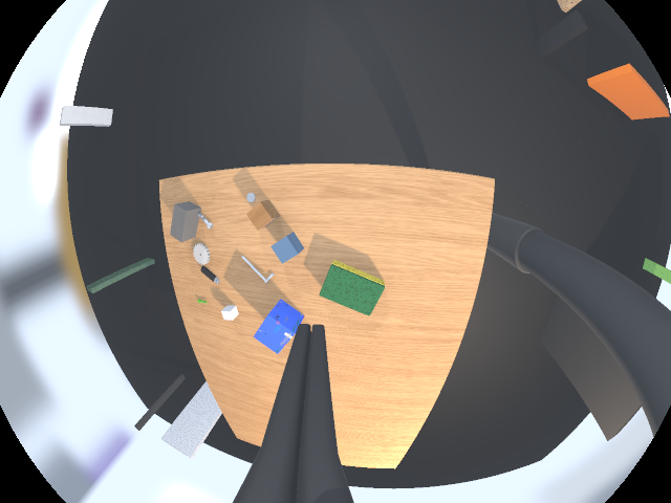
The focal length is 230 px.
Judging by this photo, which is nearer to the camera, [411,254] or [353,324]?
[411,254]

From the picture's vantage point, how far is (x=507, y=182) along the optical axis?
1013 millimetres

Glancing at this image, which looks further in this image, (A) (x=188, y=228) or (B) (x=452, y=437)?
(B) (x=452, y=437)

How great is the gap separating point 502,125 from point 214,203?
1.439 m

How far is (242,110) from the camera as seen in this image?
1.146 metres

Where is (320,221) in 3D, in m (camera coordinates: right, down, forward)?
(-0.026, -0.051, 0.392)

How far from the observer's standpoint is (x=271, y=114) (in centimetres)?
113.3

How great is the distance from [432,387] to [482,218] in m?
0.410

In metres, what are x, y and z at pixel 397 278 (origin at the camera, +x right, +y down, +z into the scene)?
(0.111, 0.048, 0.397)

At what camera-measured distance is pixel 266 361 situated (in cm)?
51.7

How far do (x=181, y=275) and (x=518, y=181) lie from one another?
160.7 centimetres

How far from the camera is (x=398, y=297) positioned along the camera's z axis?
40.7 centimetres

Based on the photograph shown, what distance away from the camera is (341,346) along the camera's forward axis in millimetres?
462

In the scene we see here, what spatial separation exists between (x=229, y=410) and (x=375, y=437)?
538mm

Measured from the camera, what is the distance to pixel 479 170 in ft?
3.384

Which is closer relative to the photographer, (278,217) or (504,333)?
(278,217)

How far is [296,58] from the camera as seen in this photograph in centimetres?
100.3
